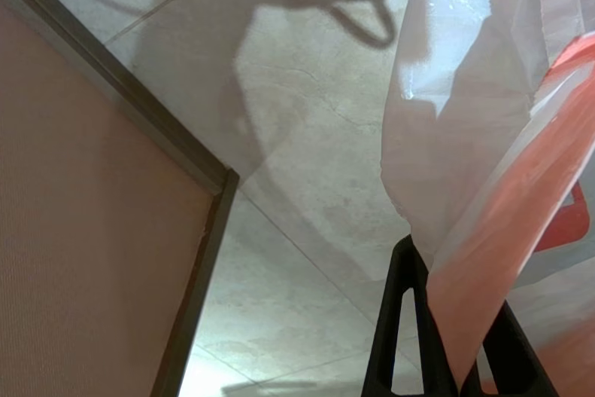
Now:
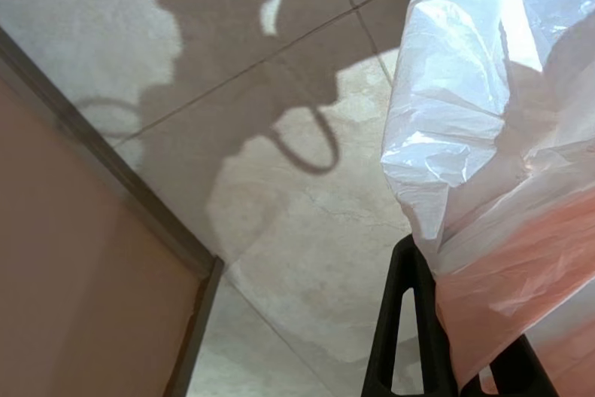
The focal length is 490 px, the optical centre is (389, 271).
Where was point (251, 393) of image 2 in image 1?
[276, 306]
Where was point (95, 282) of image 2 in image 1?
[84, 213]
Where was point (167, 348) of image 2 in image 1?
[171, 282]
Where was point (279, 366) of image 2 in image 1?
[303, 281]
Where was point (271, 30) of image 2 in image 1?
out of view
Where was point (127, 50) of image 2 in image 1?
out of view
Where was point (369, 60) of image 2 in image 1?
out of view
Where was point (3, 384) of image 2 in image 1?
out of view
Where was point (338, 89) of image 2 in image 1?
out of view
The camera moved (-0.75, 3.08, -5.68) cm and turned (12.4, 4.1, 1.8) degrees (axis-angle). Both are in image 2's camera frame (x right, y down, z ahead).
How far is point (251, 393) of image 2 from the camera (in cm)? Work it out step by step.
Same point in image 1: (276, 306)
Lens distortion: small
Corrected for the turn = (276, 306) rotated by (-12.4, -4.1, -1.8) degrees = (236, 422)
Disparity in y = 422 - 393 = 29 px
Pixels from centre = 422 - 271 = 151 px
Depth = (focal length * move down - pixels from centre * move ahead) / disparity = (490 * 3.08 - 151 * (-5.68)) / 29 = (1509.2 - (-857.68)) / 29 = 2366.88 / 29 = 81.6 cm
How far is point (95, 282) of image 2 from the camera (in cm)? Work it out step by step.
Same point in image 1: (84, 213)
Lens distortion: small
Corrected for the turn = (84, 213) rotated by (-12.4, -4.1, -1.8) degrees = (33, 330)
Disparity in x = 33 - 95 = -62 px
Pixels from centre = 33 - 389 = -356 px
Depth = (focal length * move right - pixels from centre * move ahead) / disparity = (490 * (-0.75) - (-356) * (-5.68)) / (-62) = (-367.5 - 2022.08) / (-62) = -2389.58 / (-62) = 38.5 cm
